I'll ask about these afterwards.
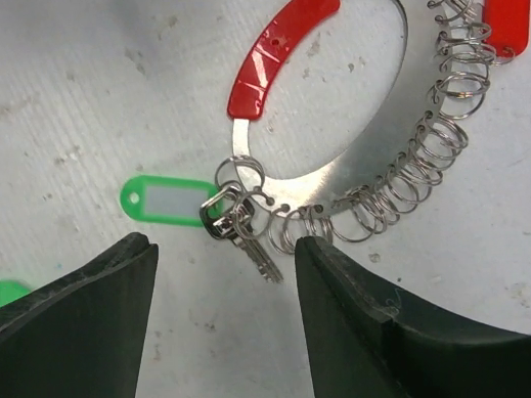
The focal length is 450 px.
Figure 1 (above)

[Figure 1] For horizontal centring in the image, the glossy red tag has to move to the left.
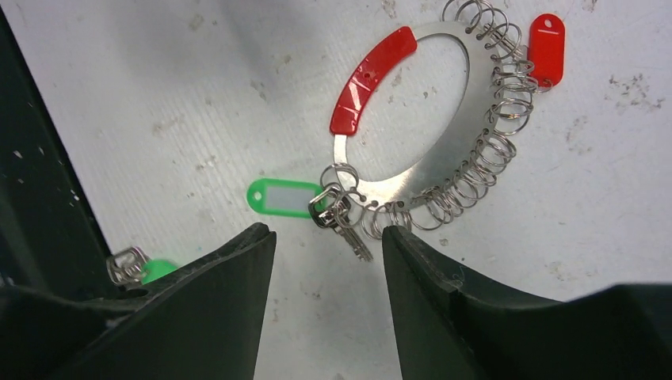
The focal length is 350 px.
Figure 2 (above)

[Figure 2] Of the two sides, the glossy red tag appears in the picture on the right.
